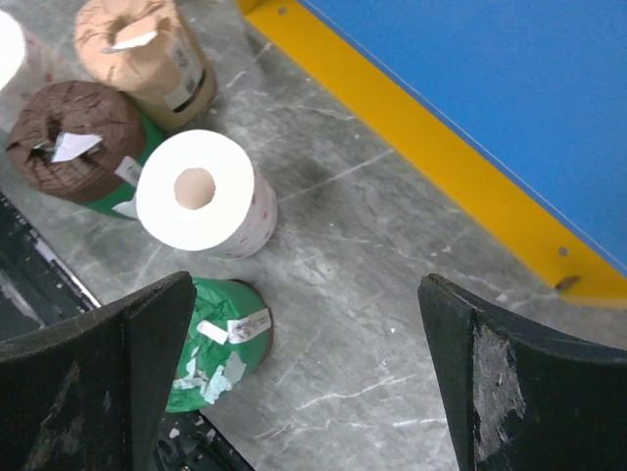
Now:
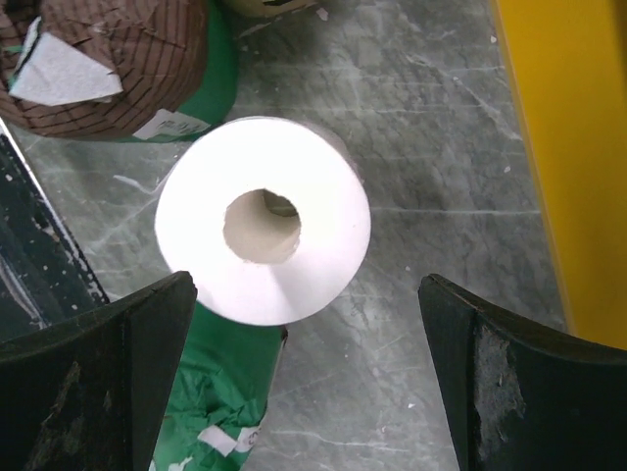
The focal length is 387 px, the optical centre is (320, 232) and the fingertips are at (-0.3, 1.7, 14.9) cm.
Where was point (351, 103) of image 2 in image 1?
[248, 146]
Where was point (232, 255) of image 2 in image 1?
[182, 208]
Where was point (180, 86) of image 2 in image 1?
[133, 142]
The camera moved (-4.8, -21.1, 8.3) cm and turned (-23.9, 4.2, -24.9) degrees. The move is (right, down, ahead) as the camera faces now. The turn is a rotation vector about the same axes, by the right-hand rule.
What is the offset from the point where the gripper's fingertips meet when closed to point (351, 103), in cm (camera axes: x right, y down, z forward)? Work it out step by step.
Same point in image 1: (248, 146)
Lens distortion: small
Corrected for the turn = (248, 146) rotated by (23.9, -4.2, 24.9) degrees = (293, -89)
Shift in y = -89 - 103 = -192 px
Pixels from centre = -89 - 232 = -321 px
Depth = (focal length · move down - pixels from centre · move ahead) / shift = (387 · (-21.1) - (-321) · 8.3) / (-192) = (-8165.7 - (-2664.3)) / (-192) = -5501.4 / (-192) = 28.7 cm
Right of the camera = (x - centre x) · depth / focal length = (351 - 320) · 28.7 / 387 = 2.3 cm
Down from the camera = (y - centre y) · depth / focal length = (103 - 232) · 28.7 / 387 = -9.6 cm
Offset = (right, down, depth) - fingertips = (2.3, -9.6, 28.7) - (-0.3, 1.7, 14.9) = (2.6, -11.3, 13.8) cm
Between the fingers? no
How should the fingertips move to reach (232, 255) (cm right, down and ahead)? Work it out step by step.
Same point in image 1: (182, 208)
Lens distortion: small
Corrected for the turn = (182, 208) rotated by (23.9, -4.2, 24.9) degrees = (191, -46)
Shift in y = -46 - 255 = -301 px
Pixels from centre = -46 - 232 = -278 px
Depth = (focal length · move down - pixels from centre · move ahead) / shift = (387 · (-21.1) - (-278) · 8.3) / (-301) = (-8165.7 - (-2307.4)) / (-301) = -5858.3 / (-301) = 19.5 cm
Right of the camera = (x - centre x) · depth / focal length = (232 - 320) · 19.5 / 387 = -4.4 cm
Down from the camera = (y - centre y) · depth / focal length = (255 - 232) · 19.5 / 387 = 1.2 cm
Offset = (right, down, depth) - fingertips = (-4.4, 1.2, 19.5) - (-0.3, 1.7, 14.9) = (-4.1, -0.5, 4.6) cm
Between the fingers? no
